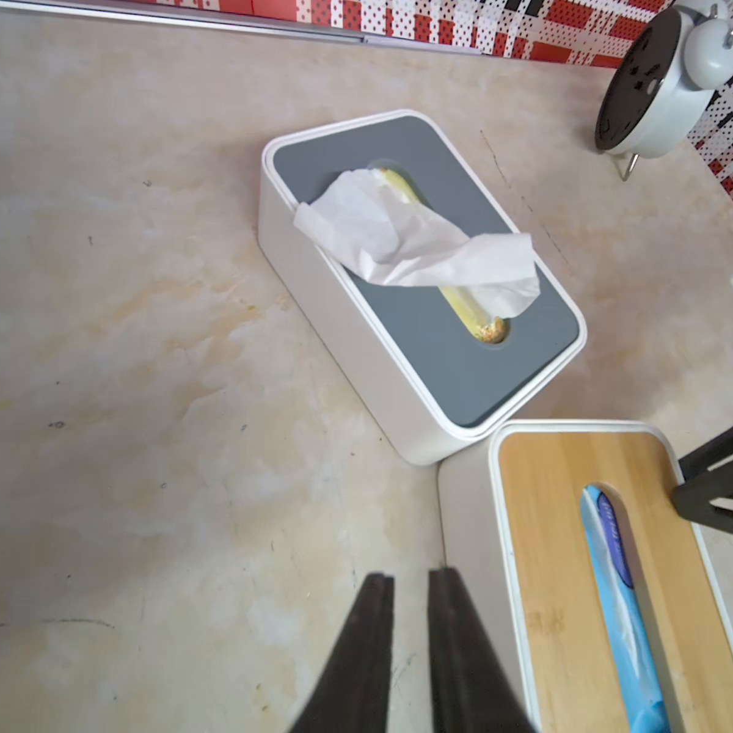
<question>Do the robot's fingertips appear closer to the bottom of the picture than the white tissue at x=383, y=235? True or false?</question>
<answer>True.</answer>
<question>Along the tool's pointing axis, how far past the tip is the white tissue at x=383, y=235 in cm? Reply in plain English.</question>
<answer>Projected onto the approach axis, the distance from the fingertips to the white tissue comes to 14.3cm.</answer>
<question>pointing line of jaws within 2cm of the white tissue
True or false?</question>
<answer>false</answer>
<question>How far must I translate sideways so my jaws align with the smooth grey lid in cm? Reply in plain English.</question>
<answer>Measured sideways from the fingers, the position of the smooth grey lid is 3.3cm to the right.</answer>
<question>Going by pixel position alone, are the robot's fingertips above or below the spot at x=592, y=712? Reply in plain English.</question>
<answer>The robot's fingertips appear above the spot at x=592, y=712 in the picture.</answer>
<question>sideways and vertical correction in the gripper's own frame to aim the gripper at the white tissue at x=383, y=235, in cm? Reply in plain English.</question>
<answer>To center the white tissue at x=383, y=235 on the tool axis, the gripper moves 1.1cm to the left and 4.9cm up.</answer>
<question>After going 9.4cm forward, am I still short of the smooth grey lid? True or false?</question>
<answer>true</answer>
